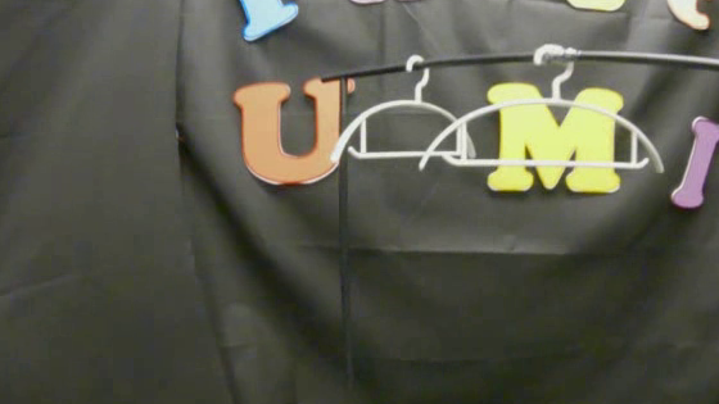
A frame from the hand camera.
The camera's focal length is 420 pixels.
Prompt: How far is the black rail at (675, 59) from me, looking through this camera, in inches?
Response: 13.9 in

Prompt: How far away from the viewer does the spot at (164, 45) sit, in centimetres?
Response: 89.2 cm

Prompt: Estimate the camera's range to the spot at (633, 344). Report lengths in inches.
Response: 36.6 in

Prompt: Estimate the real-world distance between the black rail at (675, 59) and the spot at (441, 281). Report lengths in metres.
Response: 0.803 m

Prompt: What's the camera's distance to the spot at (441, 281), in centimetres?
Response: 100.8 cm

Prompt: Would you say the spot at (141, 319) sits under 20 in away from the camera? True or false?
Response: false

